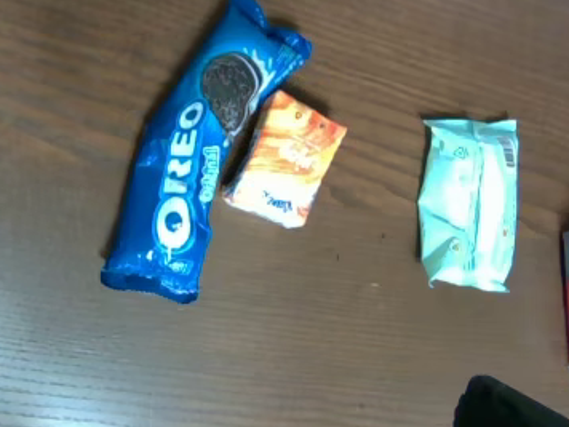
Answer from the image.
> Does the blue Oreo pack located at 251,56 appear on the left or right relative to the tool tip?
right
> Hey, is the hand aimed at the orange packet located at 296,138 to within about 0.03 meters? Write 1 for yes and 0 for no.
0
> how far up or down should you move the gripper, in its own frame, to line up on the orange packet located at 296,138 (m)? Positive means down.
0.021
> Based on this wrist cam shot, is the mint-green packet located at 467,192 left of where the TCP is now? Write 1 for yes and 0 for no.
0
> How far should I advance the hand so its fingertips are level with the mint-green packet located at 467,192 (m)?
0.261
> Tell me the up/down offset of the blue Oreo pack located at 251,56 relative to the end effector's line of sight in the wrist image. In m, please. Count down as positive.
-0.025
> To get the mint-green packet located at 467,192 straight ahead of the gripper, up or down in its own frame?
down
